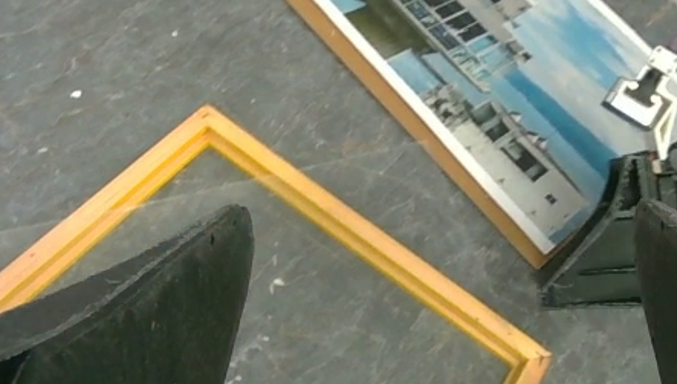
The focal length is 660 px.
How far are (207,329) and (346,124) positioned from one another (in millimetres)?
463

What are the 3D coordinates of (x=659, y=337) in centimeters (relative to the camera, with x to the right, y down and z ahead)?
(6.3, 2.9, 12.5)

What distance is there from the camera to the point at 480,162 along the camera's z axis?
0.580m

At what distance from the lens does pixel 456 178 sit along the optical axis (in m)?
0.568

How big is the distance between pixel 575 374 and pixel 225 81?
0.375 metres

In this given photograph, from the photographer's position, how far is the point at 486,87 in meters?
0.621

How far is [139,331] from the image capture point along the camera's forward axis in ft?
0.337

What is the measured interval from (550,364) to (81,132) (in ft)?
1.324

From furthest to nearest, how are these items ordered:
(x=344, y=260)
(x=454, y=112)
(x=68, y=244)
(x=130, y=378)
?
(x=454, y=112), (x=344, y=260), (x=68, y=244), (x=130, y=378)

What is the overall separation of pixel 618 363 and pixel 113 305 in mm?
498

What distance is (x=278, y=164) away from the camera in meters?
0.537

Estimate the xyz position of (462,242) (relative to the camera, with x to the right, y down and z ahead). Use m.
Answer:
(0.103, 0.042, 0.542)

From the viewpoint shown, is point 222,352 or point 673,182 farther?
point 673,182

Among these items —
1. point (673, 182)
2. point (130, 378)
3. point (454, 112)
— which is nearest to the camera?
point (130, 378)

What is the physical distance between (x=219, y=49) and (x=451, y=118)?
0.216m

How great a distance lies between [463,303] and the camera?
0.500 meters

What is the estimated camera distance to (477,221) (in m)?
0.553

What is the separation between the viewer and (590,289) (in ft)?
1.425

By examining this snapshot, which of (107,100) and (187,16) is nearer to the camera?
(107,100)

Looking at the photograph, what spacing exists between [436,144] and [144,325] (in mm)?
496

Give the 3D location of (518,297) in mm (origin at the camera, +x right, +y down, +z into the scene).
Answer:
(146, 85, 526)

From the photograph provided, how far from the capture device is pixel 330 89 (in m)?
0.599

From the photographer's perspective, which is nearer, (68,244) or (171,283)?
(171,283)
